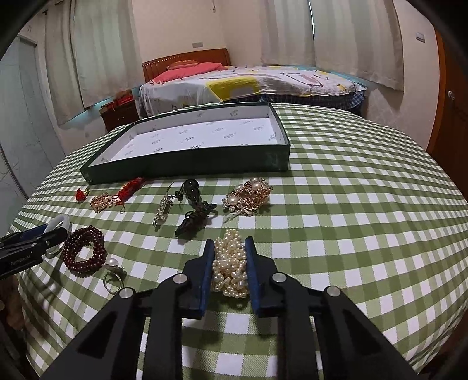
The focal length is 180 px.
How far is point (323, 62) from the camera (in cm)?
115.0
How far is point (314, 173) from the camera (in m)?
0.20
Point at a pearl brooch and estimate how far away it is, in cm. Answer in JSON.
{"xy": [249, 194], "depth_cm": 16.8}
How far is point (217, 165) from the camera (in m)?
0.21
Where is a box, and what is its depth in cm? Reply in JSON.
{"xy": [205, 163], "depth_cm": 20.6}
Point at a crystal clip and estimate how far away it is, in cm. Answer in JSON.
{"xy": [162, 212], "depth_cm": 17.6}
